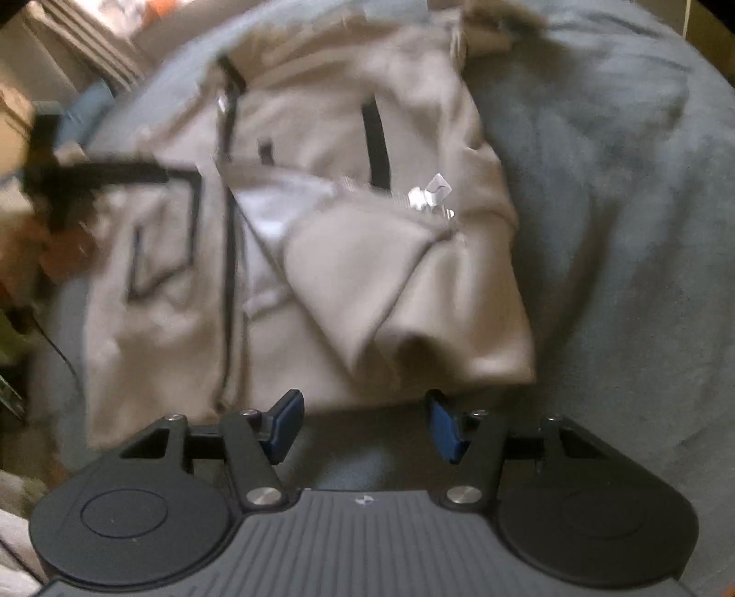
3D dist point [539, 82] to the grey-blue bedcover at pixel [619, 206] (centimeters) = 15.6
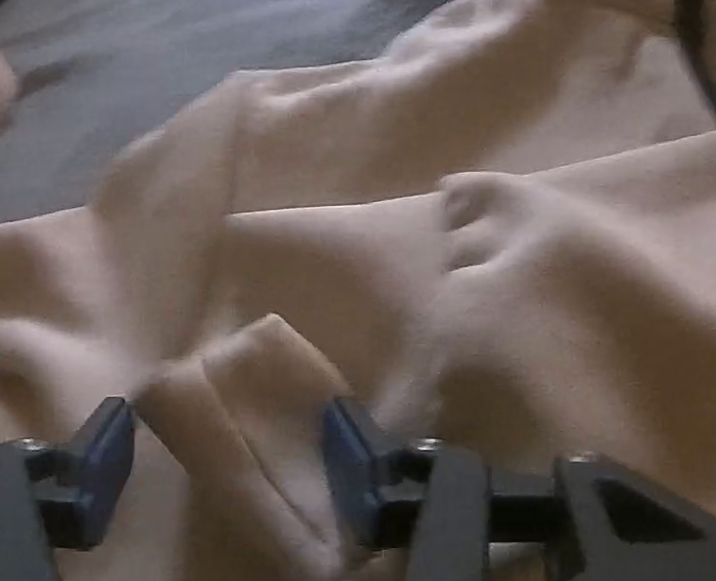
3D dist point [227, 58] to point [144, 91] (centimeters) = 5.7
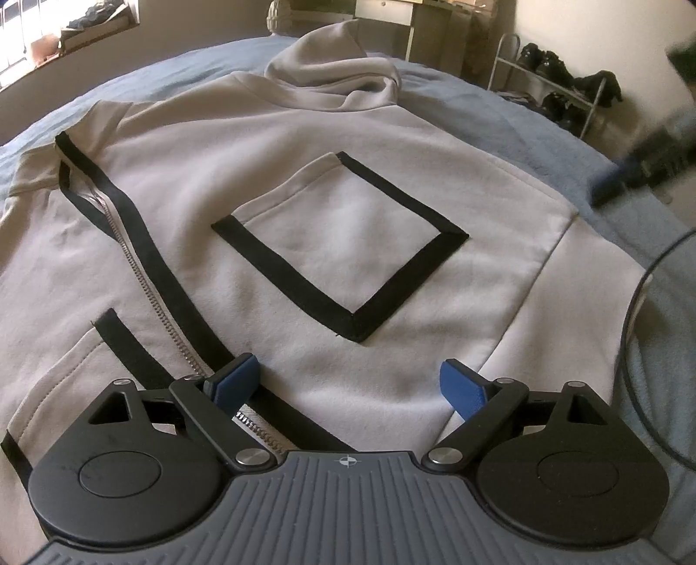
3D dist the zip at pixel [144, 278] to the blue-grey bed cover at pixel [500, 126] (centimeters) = 43.9
